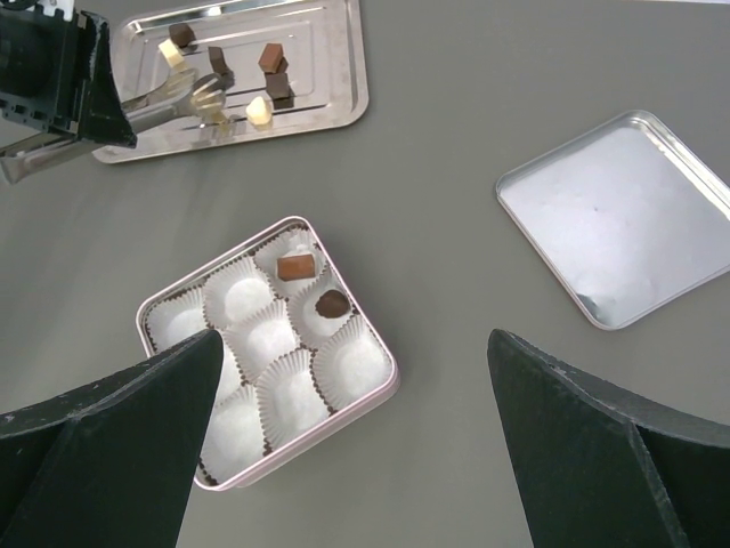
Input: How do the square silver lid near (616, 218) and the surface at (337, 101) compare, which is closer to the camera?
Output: The square silver lid near (616, 218)
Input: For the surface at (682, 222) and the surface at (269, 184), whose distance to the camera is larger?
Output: The surface at (269, 184)
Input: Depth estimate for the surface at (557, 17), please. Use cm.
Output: 53.8 centimetres
